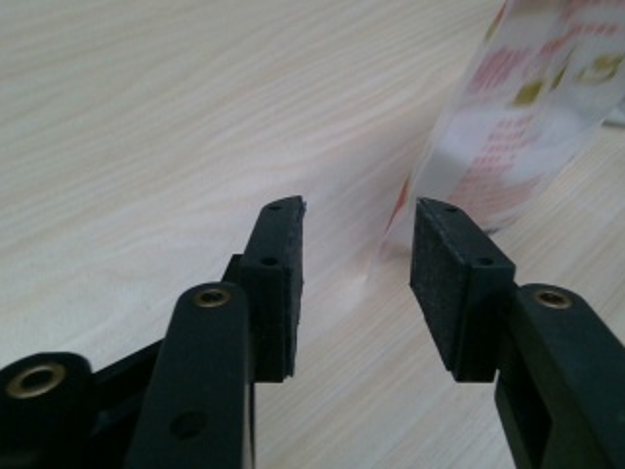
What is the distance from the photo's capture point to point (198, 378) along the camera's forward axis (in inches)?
2.26

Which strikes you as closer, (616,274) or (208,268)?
(208,268)

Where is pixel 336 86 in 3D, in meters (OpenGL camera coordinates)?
(0.017, 0.101, -0.289)

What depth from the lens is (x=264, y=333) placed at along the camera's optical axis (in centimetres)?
8.2

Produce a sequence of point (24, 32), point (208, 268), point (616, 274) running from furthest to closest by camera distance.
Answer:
point (24, 32) > point (616, 274) > point (208, 268)

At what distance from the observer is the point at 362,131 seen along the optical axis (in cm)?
27.1

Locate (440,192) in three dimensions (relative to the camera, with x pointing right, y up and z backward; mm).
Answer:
(52, 17, -170)

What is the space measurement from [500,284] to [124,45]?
29.2cm

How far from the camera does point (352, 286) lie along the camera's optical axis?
216 millimetres

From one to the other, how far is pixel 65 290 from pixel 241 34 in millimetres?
210

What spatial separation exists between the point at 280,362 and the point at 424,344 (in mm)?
138

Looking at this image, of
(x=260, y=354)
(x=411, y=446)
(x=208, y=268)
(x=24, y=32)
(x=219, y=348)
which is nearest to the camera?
(x=219, y=348)

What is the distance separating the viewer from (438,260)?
0.300 feet

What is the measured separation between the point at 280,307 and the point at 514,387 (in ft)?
0.15

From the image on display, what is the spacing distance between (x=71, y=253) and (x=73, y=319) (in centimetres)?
3.4

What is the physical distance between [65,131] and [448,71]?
26.1cm

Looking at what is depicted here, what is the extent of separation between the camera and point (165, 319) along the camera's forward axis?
197mm

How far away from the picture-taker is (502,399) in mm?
77

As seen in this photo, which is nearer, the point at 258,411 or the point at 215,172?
the point at 258,411

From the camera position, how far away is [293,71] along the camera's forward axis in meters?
0.29

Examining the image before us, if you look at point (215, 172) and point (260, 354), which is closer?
point (260, 354)

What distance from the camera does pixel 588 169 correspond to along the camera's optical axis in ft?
0.92

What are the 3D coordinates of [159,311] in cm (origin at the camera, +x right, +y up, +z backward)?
(-7.1, -3.6, -19.9)
